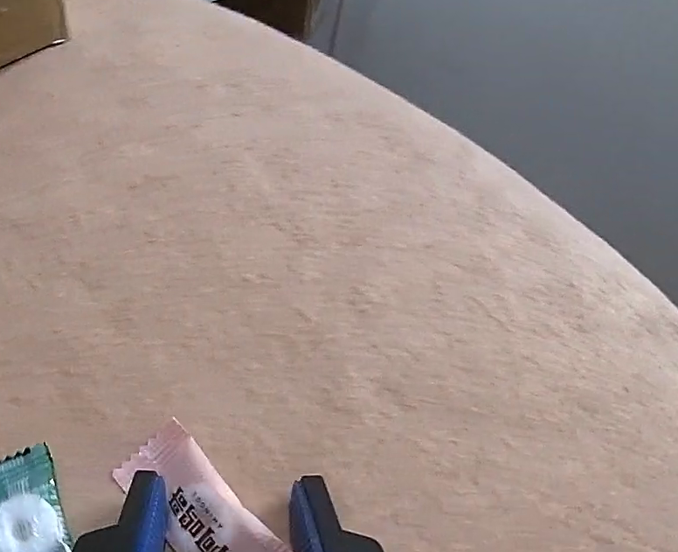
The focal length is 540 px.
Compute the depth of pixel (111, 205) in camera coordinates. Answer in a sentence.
The range from the camera to pixel (111, 205) is 17.1 cm.
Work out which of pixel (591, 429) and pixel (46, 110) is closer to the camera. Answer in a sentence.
Between pixel (46, 110) and pixel (591, 429), the nearer to the camera turns out to be pixel (591, 429).
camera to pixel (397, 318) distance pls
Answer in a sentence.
The depth of pixel (397, 318) is 15.8 cm.
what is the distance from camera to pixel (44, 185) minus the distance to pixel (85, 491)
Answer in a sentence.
The front-to-back separation from pixel (85, 491) back to pixel (44, 185) is 6.1 cm.
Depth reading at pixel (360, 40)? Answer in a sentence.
Pixel (360, 40) has a depth from the camera of 73.6 cm.
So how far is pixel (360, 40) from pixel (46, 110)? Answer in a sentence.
The estimated distance from pixel (46, 110) to pixel (360, 40) is 62.0 cm.
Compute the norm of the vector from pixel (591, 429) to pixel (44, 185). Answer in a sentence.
Taking depth into account, pixel (591, 429) and pixel (44, 185) are 20.1 cm apart.
